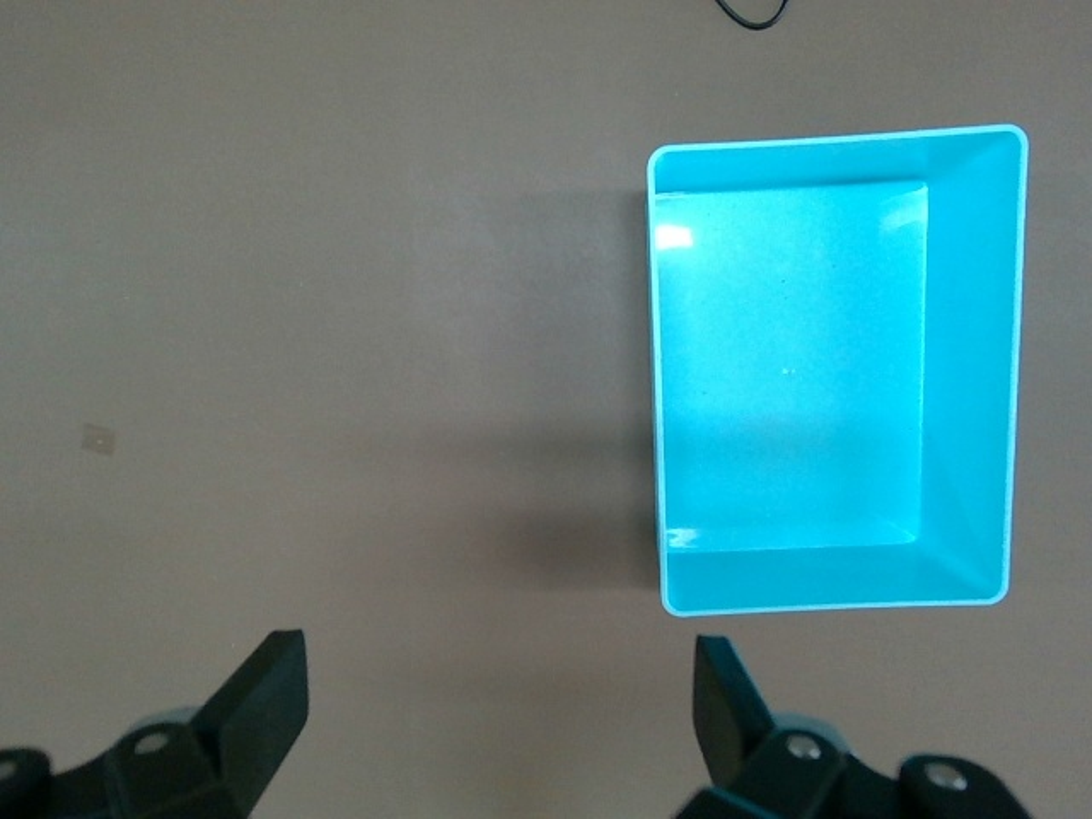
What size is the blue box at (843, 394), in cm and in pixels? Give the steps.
Real size ≈ 31.7 cm
Endpoints: (836, 137), (850, 606)
Apparent size = sqrt((850 - 836)^2 + (606 - 137)^2) = 469 px
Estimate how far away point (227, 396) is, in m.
0.559
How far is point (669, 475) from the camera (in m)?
0.552
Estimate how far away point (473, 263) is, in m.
0.537
